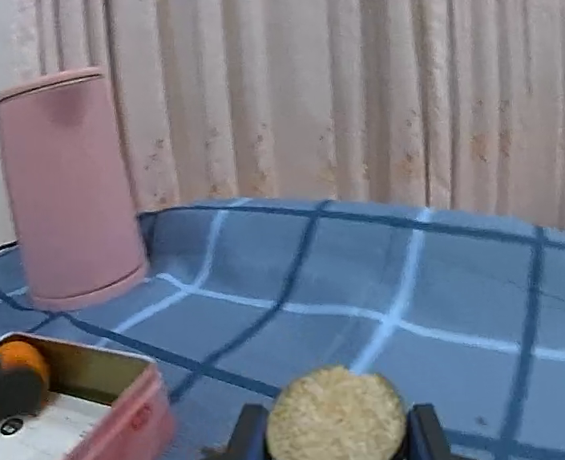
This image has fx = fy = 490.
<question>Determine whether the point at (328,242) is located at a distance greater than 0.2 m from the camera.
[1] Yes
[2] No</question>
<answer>[1] Yes</answer>
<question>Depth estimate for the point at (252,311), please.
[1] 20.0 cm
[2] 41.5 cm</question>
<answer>[2] 41.5 cm</answer>
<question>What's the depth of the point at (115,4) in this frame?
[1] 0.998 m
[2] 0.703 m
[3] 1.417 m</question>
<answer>[1] 0.998 m</answer>
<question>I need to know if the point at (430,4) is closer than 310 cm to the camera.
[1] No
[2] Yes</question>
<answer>[2] Yes</answer>
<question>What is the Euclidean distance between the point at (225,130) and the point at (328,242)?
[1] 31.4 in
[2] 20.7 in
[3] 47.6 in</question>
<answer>[1] 31.4 in</answer>
